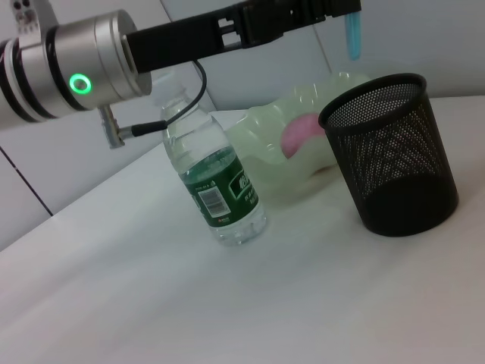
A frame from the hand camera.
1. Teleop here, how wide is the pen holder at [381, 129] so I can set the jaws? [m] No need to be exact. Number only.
0.08
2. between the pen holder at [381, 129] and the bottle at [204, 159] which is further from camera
bottle
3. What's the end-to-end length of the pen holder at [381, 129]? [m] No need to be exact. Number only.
0.13
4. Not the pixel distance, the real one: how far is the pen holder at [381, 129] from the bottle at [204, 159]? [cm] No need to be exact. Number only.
17
